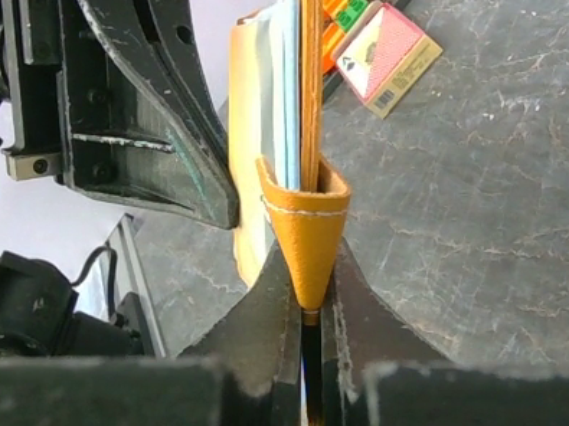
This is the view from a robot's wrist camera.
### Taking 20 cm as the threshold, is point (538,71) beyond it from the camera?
Yes

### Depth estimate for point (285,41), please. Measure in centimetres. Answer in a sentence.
Point (285,41) lies at roughly 11.8 cm from the camera.

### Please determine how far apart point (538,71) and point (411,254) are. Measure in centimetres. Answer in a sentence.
Taking depth into account, point (538,71) and point (411,254) are 12.6 cm apart.

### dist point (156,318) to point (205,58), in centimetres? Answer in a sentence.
Going straight from point (156,318) to point (205,58) covers 37.2 cm.

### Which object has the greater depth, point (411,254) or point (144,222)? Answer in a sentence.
Of point (411,254) and point (144,222), the more remote from the camera is point (144,222).

